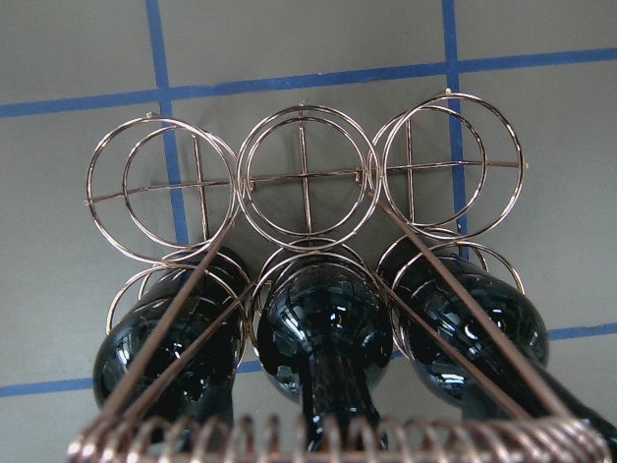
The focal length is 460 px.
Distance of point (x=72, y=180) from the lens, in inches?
15.0 inches or so.

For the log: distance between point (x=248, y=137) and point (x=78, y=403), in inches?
Somewhere around 11.0 inches.

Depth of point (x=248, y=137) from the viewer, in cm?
Around 37.7 centimeters.

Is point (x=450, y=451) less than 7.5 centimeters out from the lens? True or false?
False

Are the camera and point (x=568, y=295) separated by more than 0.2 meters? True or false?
True

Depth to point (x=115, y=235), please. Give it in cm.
Looks like 38.8 centimeters.

